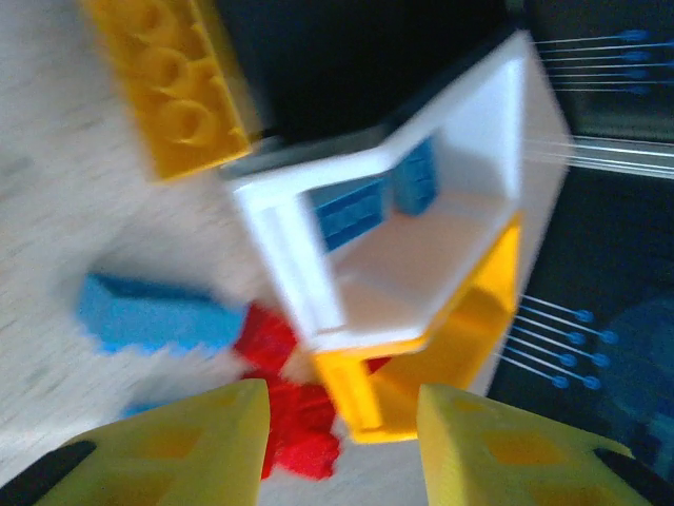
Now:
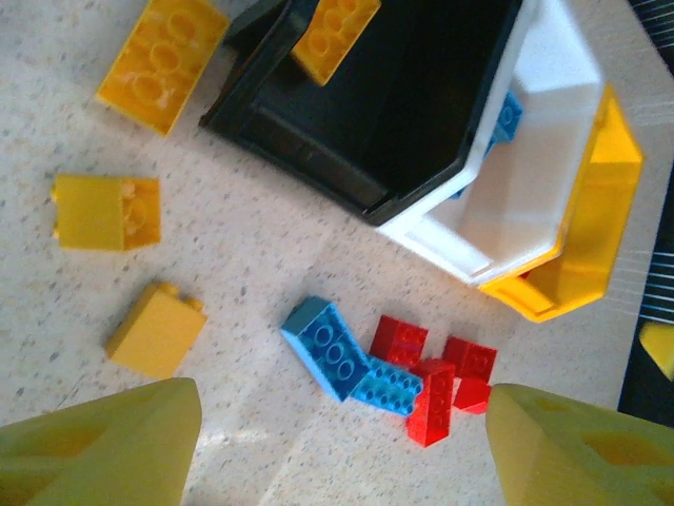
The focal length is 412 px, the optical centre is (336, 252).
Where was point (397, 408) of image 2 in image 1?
out of view
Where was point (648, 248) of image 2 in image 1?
[517, 294]
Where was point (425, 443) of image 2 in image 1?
out of view
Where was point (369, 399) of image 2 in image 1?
out of view
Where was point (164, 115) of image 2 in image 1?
out of view
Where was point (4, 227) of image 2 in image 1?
out of view
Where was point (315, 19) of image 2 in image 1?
out of view
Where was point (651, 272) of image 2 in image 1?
[517, 314]
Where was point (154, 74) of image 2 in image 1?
out of view
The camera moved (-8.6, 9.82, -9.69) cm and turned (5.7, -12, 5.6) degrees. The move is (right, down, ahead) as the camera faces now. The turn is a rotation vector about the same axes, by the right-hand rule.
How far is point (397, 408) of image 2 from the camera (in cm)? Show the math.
Match in image 1: out of view, so can't triangulate
Estimated depth ≈ 30.0 cm
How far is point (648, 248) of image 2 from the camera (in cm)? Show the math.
Match in image 1: (517, 294)
Lens distortion: small
Corrected for the turn = (517, 294) rotated by (-5.7, 12, -5.6) degrees = (642, 319)
Shift in y = 319 − 248 = 71 px
Pixels from centre = 319 − 252 = 67 px
Depth = (focal length × move down − pixels from centre × move ahead) / shift = (412 × 9.82 − 67 × (-9.69)) / 71 = (4045.84 − (-649.23)) / 71 = 4695.07 / 71 = 66.1 cm
